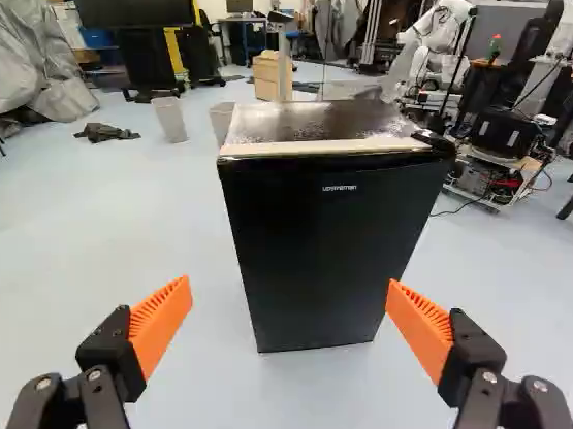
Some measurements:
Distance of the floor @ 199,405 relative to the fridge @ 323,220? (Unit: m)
0.78 meters.

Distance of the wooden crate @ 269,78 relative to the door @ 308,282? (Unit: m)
3.66 meters.

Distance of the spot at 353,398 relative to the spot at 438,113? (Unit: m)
2.38 meters.

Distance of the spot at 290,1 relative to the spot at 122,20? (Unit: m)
5.91 meters.

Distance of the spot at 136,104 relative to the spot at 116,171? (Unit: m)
2.42 meters.

